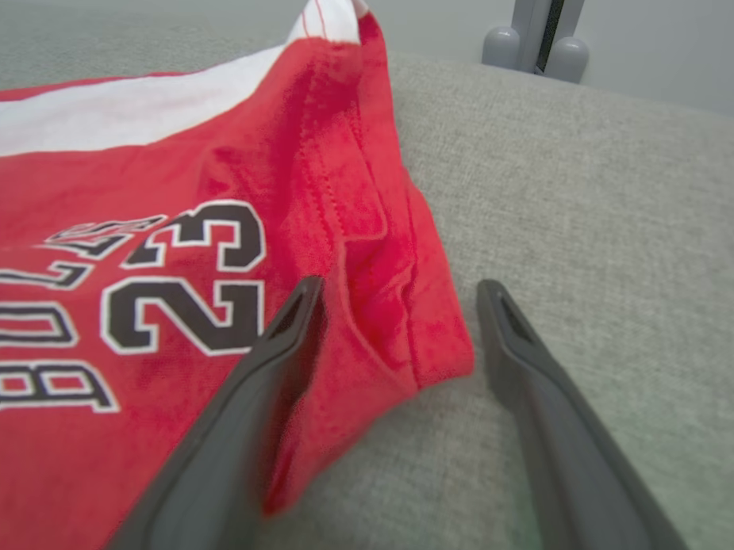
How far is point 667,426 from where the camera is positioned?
0.248ft

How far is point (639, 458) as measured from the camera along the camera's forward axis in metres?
0.073

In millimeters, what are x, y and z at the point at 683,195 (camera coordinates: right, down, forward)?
(101, -26, 112)

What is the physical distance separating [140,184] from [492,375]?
0.114 metres

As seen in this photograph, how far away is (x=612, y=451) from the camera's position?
59 millimetres

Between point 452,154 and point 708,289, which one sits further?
point 452,154

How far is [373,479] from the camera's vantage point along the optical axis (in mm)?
76

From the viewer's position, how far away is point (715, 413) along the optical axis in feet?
0.249

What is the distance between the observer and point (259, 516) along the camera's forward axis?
71 mm

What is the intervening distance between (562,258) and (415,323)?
0.150ft

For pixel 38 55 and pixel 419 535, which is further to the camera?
pixel 38 55

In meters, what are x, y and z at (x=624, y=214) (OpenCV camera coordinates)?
(0.078, -0.018, 0.108)

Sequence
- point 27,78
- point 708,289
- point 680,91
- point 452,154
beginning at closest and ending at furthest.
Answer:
point 708,289 < point 452,154 < point 27,78 < point 680,91

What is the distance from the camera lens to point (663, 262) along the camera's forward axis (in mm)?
98

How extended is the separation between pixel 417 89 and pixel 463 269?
9.0 centimetres

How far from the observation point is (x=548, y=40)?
0.374 metres

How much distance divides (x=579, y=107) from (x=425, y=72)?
0.065 meters

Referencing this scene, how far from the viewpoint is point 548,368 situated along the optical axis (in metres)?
0.073

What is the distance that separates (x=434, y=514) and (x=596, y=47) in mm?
450

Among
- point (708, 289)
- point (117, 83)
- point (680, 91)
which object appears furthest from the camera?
point (680, 91)

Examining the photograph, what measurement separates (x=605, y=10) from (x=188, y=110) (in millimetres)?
390

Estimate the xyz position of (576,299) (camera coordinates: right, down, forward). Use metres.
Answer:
(0.053, 0.006, 0.093)

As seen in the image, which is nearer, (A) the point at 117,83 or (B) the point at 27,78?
(A) the point at 117,83
